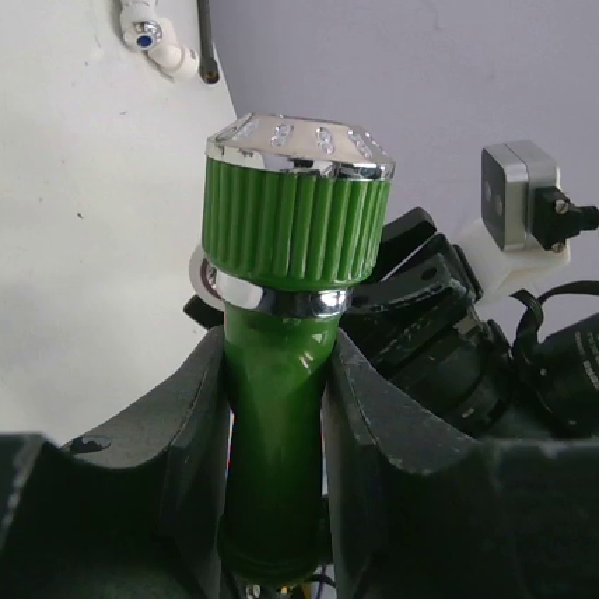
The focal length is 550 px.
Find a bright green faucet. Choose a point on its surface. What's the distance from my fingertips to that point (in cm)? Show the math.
Where the fingertips would meet: at (278, 339), depth ≈ 14.9 cm
Bright green faucet: at (289, 254), depth ≈ 10.2 cm
Ahead = object depth - fingertip depth = 10.2 - 14.9 = -4.7 cm
Right of the fingertips ≈ 0.2 cm
Down from the fingertips ≈ -2.1 cm
Straight-line distance = √(ahead² + right² + down²) = √((-4.7)² + 0.2² + (-2.1)²) = 5.2 cm
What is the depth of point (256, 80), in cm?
80.4
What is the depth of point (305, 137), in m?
0.10
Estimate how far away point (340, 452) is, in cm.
9.6
